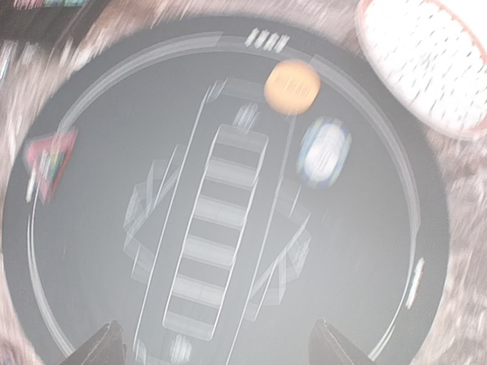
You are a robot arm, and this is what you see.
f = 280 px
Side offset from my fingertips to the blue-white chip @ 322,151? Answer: Right 8.8 cm
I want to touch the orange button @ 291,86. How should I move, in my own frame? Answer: Right 7.1 cm, up 7.6 cm, forward 20.9 cm
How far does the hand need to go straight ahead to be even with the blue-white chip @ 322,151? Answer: 15.7 cm
